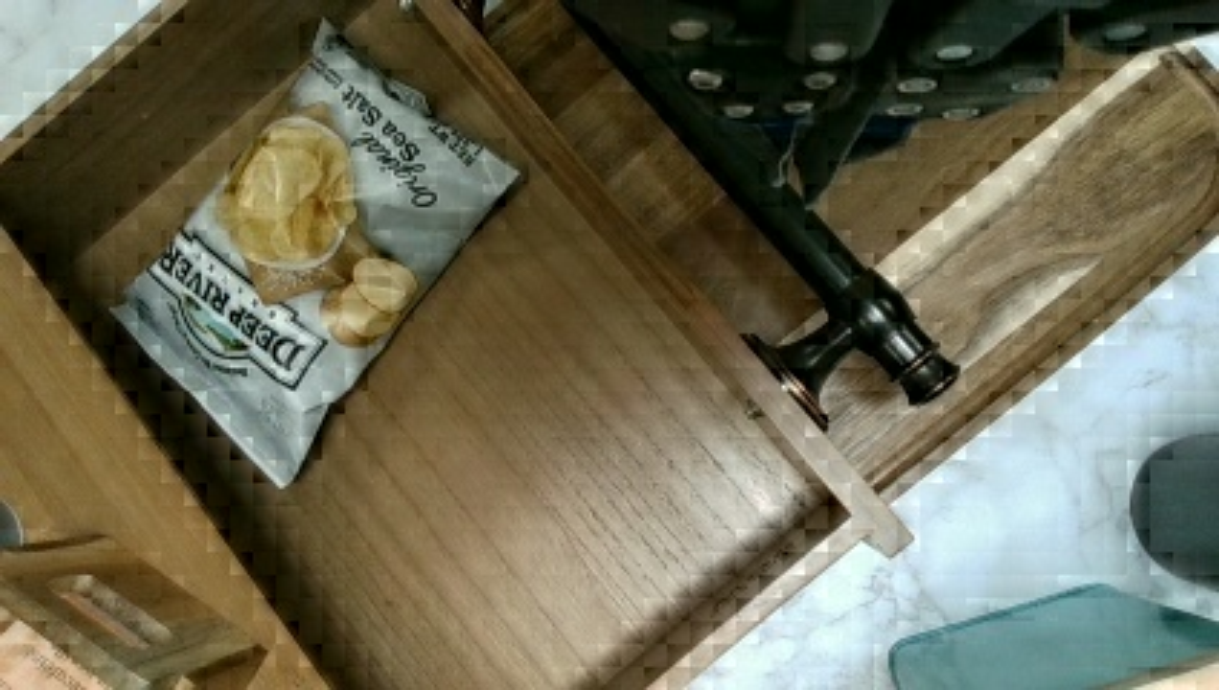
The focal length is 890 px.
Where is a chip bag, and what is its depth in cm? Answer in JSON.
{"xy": [323, 237], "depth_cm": 40.0}
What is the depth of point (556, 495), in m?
0.42
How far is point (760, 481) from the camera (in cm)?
41.2
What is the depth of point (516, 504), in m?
0.42
